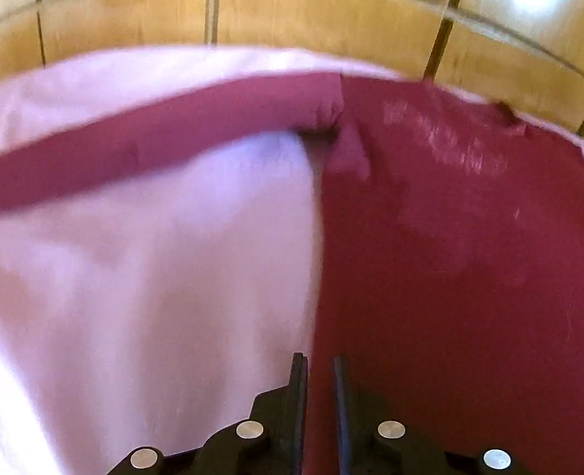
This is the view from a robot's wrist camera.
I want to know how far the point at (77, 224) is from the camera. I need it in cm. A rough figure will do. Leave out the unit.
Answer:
20
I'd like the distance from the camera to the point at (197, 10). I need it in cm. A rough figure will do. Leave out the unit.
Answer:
48
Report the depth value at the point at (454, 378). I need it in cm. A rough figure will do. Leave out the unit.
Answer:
15
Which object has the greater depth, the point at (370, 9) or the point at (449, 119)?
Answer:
point at (370, 9)
